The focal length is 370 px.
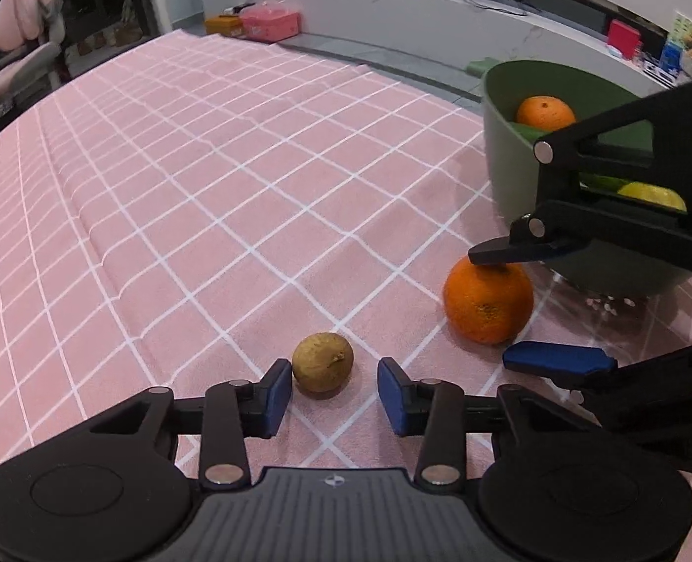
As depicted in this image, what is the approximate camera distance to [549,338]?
0.609 ft

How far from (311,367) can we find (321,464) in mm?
46

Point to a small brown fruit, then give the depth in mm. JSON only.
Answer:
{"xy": [323, 362], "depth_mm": 160}

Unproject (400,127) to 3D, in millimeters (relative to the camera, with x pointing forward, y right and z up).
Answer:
(310, 50, 137)

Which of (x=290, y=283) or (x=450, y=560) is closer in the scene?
(x=450, y=560)

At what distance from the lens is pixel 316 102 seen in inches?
13.59

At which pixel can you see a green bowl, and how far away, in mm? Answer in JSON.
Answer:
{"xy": [505, 147], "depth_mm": 169}

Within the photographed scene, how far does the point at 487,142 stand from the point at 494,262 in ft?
0.284

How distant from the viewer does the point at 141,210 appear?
0.853 ft

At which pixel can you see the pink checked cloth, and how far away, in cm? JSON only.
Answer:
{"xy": [184, 187], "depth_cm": 27.4}

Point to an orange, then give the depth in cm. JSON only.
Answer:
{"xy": [489, 299], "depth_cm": 16.4}

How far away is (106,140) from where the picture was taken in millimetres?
341

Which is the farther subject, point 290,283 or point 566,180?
point 290,283

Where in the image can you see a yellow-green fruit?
(653, 194)

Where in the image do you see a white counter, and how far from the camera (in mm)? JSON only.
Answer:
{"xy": [382, 4], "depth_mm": 1382}

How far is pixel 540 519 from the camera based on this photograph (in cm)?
4.5

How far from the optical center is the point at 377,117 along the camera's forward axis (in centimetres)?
32.2

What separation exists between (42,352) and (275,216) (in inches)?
7.64

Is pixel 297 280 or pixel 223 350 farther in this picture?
pixel 297 280

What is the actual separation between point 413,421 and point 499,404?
0.086 feet

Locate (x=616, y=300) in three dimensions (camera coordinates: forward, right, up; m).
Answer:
(0.197, 0.178, -0.013)

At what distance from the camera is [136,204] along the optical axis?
0.265 m

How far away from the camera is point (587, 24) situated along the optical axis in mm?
1109
